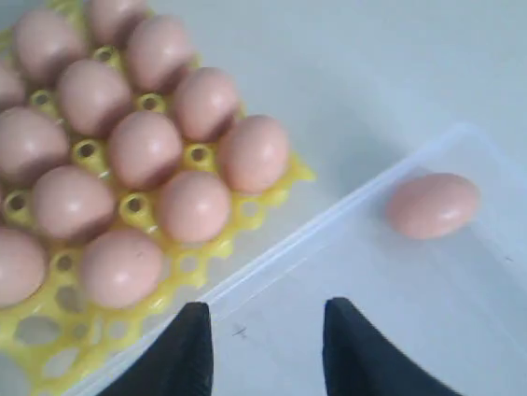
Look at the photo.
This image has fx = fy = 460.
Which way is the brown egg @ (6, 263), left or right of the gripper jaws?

left

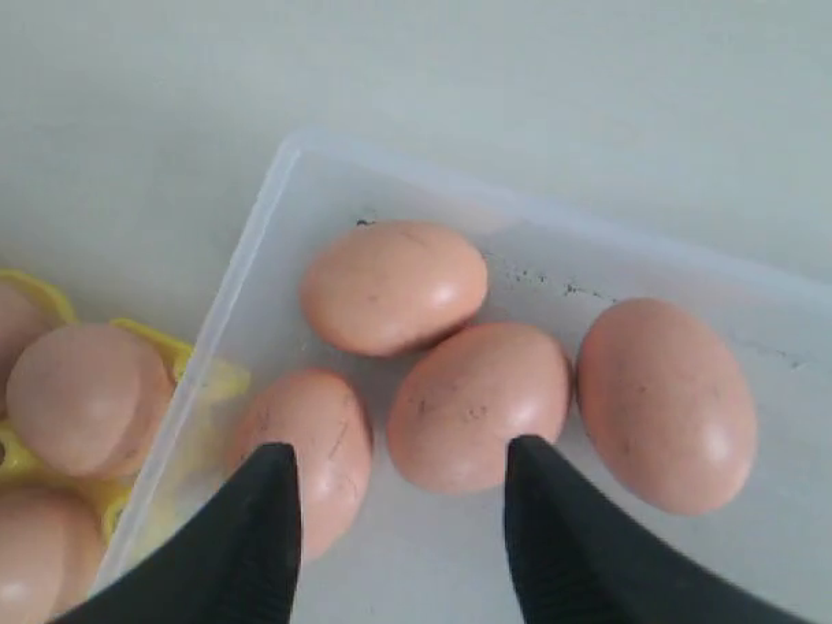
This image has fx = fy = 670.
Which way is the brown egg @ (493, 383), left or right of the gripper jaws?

right

